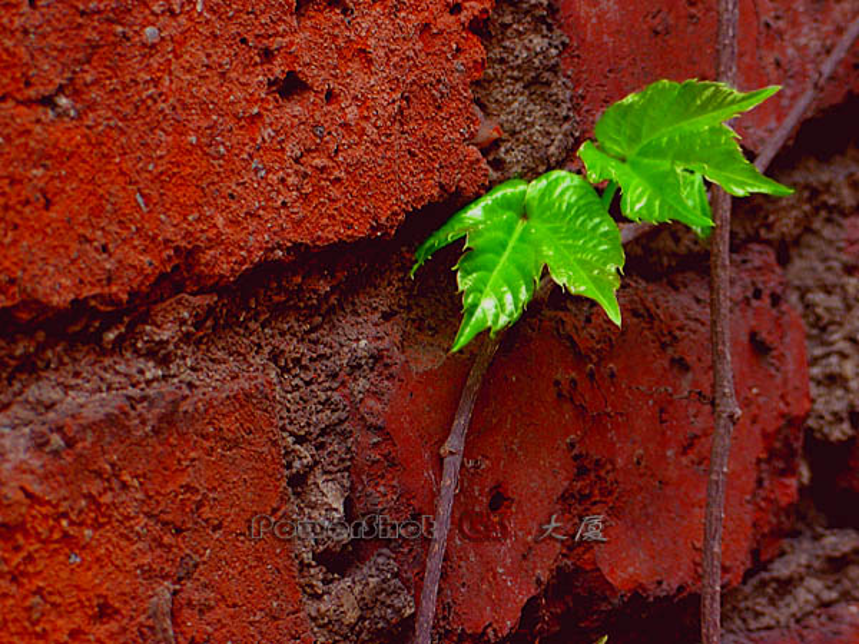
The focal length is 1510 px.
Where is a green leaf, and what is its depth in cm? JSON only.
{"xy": [676, 149], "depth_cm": 36.8}
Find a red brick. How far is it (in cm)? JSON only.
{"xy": [607, 445], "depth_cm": 40.5}
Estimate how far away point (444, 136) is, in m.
0.37
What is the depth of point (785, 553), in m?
0.46
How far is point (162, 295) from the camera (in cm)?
32.5
